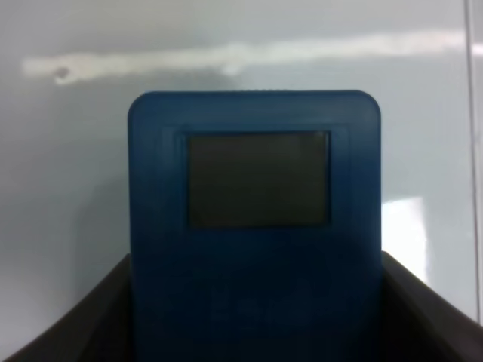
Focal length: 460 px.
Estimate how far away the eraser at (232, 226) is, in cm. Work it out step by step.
Physical size: about 5.7 cm
Edges: (130, 227), (379, 226)
Size in the image = sqrt((379 - 130)^2 + (227 - 226)^2) = 249 px
Distance from the camera = focal length * physical size / size in the image = 460 * 5.7 / 249 = 10.5 cm
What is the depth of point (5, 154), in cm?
16.0
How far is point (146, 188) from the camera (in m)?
0.103
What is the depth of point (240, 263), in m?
0.105
